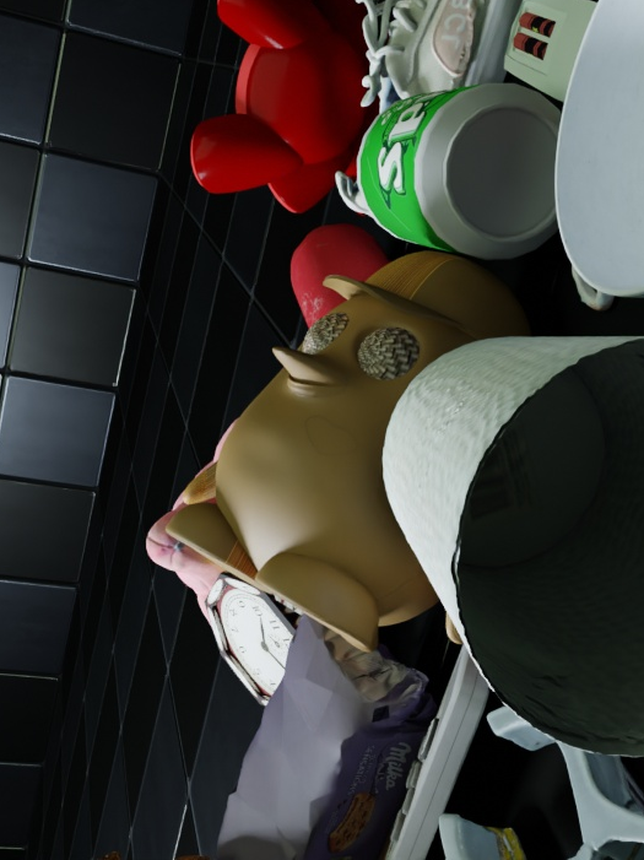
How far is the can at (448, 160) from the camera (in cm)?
61.8
